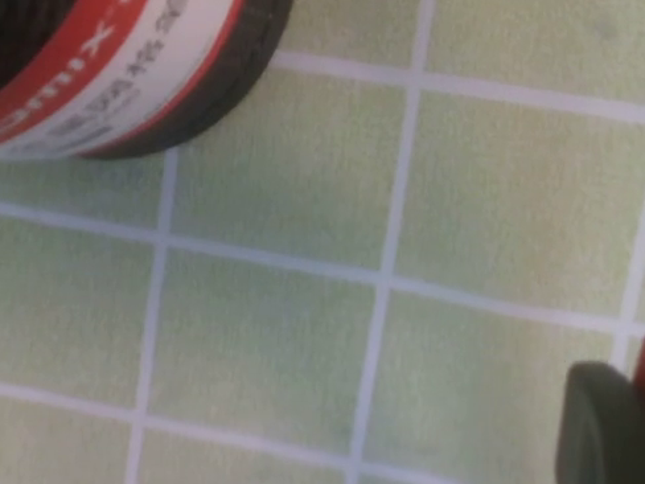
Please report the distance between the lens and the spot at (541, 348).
~0.162 m
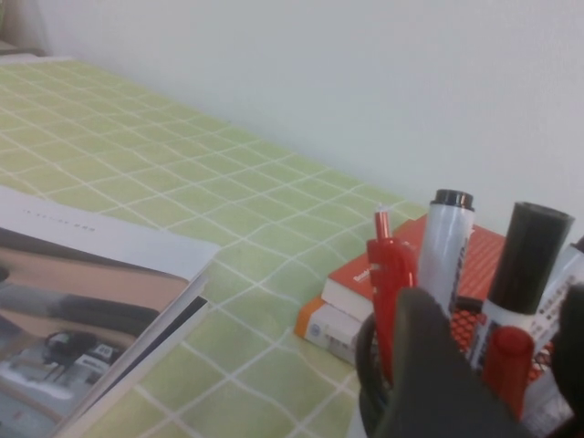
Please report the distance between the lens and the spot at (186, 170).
~0.527 m
